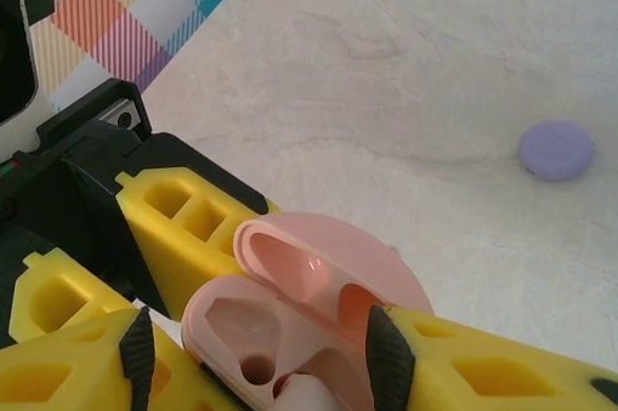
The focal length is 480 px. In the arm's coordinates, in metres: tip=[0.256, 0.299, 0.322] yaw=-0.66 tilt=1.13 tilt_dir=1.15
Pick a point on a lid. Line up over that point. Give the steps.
Lid: pixel (334, 272)
Going straight down, the gripper lands at: (271, 339)
Gap right in the image ≈ 0.016 m
Gap up in the image ≈ 0.010 m
Image right, in the arm's axes = (cos(yaw), sin(yaw)) = (cos(-0.66), sin(-0.66)) = (0.790, -0.613)
Image up, in the arm's axes = (-sin(yaw), cos(yaw)) = (0.613, 0.790)
Move = gap right × image right + gap up × image up = 0.016 × (0.790, -0.613) + 0.010 × (0.613, 0.790) = (0.019, -0.002) m
Goal = tip + move = (0.256, 0.299) + (0.019, -0.002) = (0.275, 0.297) m
Distance to move = √(0.019² + (-0.002)²) = 0.019 m
Lined up already (within 0.02 m)? 0.019 < 0.02, so yes
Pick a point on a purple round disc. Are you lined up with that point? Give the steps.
Purple round disc: pixel (555, 148)
Going straight down, the gripper lands at: (271, 339)
Gap right in the image ≈ 0.115 m
Gap up in the image ≈ 0.191 m
Image right, in the arm's axes = (cos(yaw), sin(yaw)) = (cos(-0.66), sin(-0.66)) = (0.790, -0.613)
Image up, in the arm's axes = (-sin(yaw), cos(yaw)) = (0.613, 0.790)
Move = gap right × image right + gap up × image up = 0.115 × (0.790, -0.613) + 0.191 × (0.613, 0.790) = (0.208, 0.080) m
Goal = tip + move = (0.256, 0.299) + (0.208, 0.080) = (0.464, 0.379) m
Distance to move = √(0.208² + 0.080²) = 0.223 m
Lined up (within 0.02 m)? 0.223 ≥ 0.02, so no
